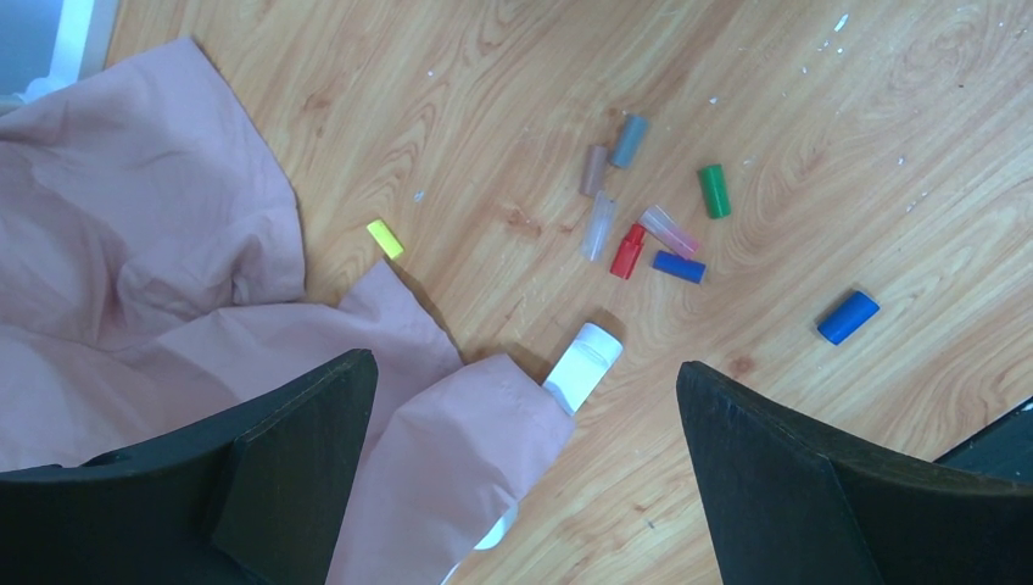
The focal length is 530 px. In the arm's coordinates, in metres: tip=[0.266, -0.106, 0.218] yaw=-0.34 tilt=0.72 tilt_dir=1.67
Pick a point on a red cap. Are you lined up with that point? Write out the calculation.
Red cap: pixel (629, 250)
Going straight down, the gripper lands at: (641, 260)
Offset right in the picture ≈ -0.006 m
Offset up in the picture ≈ 0.007 m
Picture right, in the arm's axes = (cos(yaw), sin(yaw)) = (cos(-0.34), sin(-0.34)) = (0.943, -0.333)
Picture up, in the arm's axes = (-sin(yaw), cos(yaw)) = (0.333, 0.943)
Move = offset right × picture right + offset up × picture up = -0.006 × (0.943, -0.333) + 0.007 × (0.333, 0.943) = (-0.003, 0.009) m
New position = tip + move = (0.266, -0.106) + (-0.003, 0.009) = (0.263, -0.097) m
Distance to move = √((-0.003)² + 0.009²) = 0.009 m
Lined up (within 0.02 m)? 0.009 < 0.02, so yes
